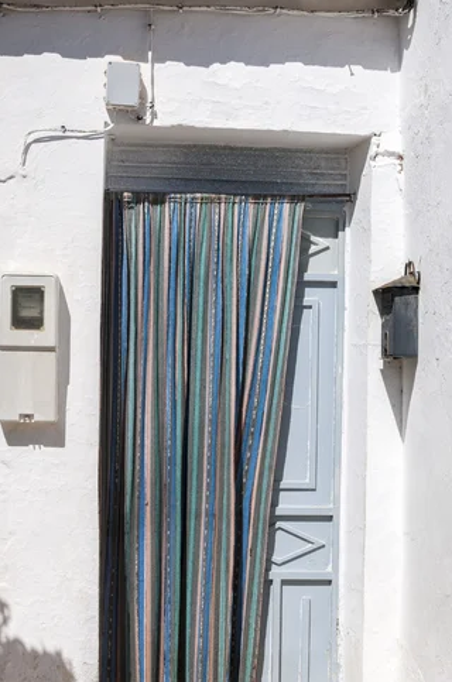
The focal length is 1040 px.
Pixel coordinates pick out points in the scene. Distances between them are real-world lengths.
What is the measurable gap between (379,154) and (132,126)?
4.14ft

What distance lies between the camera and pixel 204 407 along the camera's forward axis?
17.7 ft

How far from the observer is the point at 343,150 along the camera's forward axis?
559cm

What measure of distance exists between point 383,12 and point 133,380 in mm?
2263

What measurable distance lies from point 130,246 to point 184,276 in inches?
12.6

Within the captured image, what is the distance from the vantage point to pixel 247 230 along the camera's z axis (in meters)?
5.43

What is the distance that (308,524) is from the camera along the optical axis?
219 inches

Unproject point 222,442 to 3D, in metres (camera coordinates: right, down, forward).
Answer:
(-0.02, 0.53, 5.37)

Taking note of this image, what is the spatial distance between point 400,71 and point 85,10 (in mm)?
1616

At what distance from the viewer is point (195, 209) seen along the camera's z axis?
5.43 metres

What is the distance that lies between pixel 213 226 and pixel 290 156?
0.58 meters

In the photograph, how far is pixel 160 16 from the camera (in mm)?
5205

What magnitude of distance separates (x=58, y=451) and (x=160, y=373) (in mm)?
678

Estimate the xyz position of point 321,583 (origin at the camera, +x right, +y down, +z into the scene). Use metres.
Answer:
(0.51, 1.31, 5.56)

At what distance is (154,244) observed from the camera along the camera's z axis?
541 centimetres

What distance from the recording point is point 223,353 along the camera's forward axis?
17.7ft

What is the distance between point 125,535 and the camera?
17.6 ft

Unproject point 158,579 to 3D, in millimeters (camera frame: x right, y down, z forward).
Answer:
(-350, 1246, 5375)
